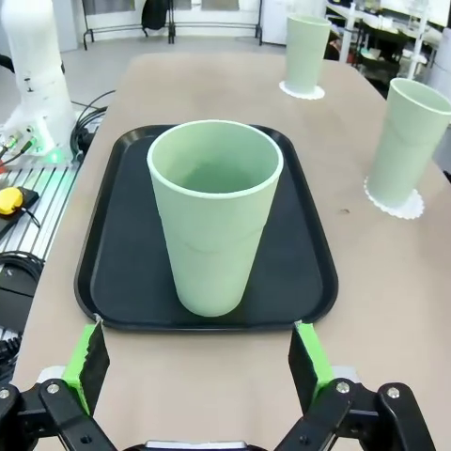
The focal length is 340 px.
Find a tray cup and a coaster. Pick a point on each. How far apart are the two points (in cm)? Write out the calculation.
Tray cup: at (214, 169), depth ~ 26.7 cm
Coaster: at (317, 94), depth ~ 63.0 cm
Gap across the image ~ 34.1 cm
Depth gap = 63.0 - 26.7 = 36.3 cm
Total distance = sqrt(gap across the image**2 + depth gap**2) = sqrt(34.1**2 + 36.3**2) = 49.8 cm
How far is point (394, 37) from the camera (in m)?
2.04
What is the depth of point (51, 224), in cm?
60.1
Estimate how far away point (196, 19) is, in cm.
341.8
